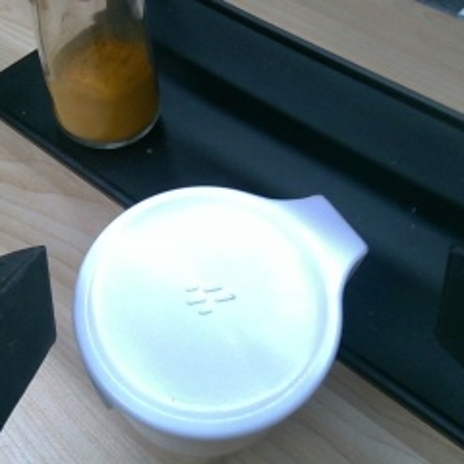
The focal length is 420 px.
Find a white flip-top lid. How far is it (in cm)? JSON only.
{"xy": [215, 269], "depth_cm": 9.5}
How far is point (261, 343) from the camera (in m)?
0.087
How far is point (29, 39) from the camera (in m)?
0.340
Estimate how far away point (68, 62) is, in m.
0.209
